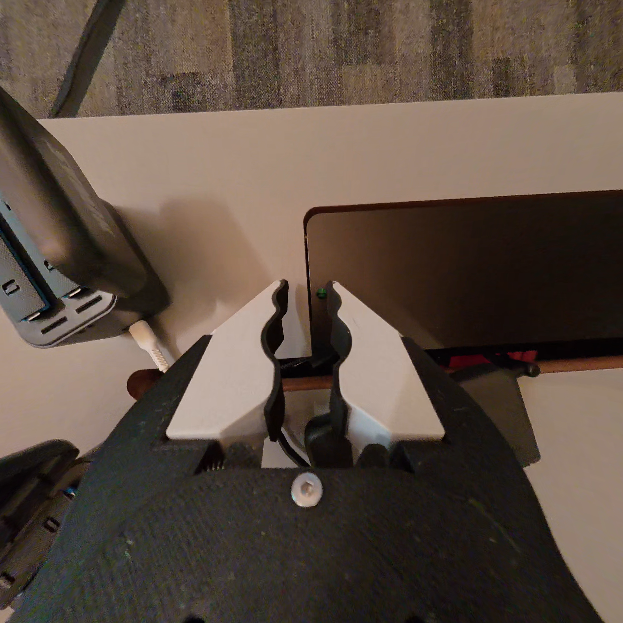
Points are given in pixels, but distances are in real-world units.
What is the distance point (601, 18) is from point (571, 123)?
4.185 feet

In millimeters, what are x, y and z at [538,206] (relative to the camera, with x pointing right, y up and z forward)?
(148, 68, 170)

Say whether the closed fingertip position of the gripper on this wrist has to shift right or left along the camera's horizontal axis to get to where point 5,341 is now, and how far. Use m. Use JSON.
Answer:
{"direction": "left", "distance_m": 0.190}

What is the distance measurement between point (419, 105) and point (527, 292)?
0.140 m

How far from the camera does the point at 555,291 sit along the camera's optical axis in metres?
0.172

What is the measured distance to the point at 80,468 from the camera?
0.384 feet

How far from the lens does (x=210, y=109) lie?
0.811m

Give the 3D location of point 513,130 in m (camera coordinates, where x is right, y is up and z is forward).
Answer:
(0.130, 0.117, 0.169)

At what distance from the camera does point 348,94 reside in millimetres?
819

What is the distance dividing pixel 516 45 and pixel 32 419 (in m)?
1.388

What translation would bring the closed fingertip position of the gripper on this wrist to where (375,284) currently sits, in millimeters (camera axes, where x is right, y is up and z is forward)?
(41, 3, 17)

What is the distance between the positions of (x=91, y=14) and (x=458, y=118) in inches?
49.65

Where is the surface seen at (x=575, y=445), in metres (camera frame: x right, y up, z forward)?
(0.176, -0.089, 0.174)

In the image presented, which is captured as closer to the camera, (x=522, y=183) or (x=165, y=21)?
(x=522, y=183)

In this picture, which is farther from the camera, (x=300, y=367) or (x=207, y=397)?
(x=300, y=367)

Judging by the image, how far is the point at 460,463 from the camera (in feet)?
0.191

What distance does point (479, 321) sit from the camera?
0.171 meters

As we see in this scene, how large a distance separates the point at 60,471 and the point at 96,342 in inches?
2.90

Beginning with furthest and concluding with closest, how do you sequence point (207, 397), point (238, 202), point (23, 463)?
point (238, 202)
point (23, 463)
point (207, 397)

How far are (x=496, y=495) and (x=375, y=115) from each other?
0.199m

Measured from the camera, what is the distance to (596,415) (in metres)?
0.174

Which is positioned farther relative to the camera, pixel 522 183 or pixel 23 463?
pixel 522 183

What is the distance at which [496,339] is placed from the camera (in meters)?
0.172

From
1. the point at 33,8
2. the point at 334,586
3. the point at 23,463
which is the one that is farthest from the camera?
the point at 33,8

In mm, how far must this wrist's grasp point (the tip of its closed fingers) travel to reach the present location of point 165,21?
1177

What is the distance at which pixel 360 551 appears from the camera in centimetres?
4.3

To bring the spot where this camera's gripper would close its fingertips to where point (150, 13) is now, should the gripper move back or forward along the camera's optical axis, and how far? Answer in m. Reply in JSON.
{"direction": "forward", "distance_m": 0.647}
